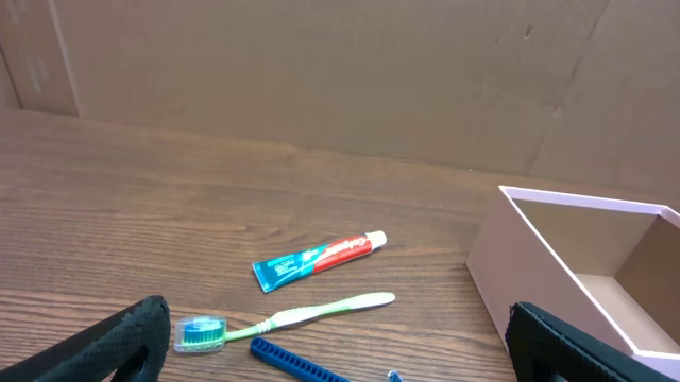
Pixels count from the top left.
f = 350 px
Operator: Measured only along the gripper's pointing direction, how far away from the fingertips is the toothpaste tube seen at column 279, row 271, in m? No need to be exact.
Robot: 0.19 metres
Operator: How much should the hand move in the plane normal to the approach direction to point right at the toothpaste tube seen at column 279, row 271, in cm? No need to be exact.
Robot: Left 6 centimetres, down 14 centimetres
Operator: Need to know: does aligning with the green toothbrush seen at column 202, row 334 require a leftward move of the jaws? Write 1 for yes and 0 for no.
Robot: 1
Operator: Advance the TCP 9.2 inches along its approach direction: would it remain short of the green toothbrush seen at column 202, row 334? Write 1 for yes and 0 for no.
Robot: 0
